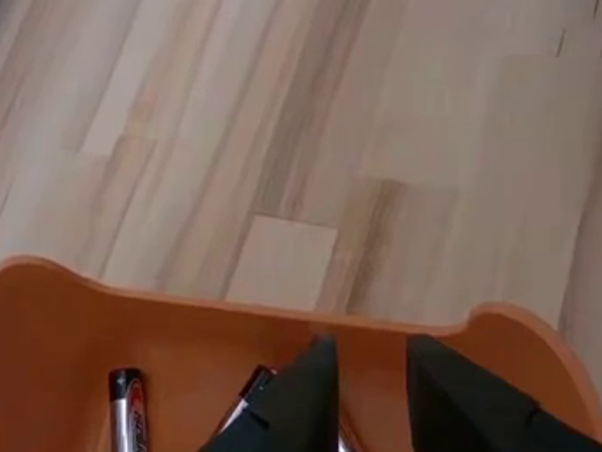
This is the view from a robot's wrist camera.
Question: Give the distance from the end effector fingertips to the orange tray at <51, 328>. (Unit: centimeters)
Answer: 15.0 centimeters

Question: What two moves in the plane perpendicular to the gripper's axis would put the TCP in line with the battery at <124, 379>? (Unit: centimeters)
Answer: left: 9.0 centimeters, down: 7.1 centimeters

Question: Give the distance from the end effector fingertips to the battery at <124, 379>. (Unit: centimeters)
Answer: 15.8 centimeters

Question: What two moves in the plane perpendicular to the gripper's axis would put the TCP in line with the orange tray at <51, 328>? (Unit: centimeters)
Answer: left: 10.9 centimeters, down: 4.0 centimeters

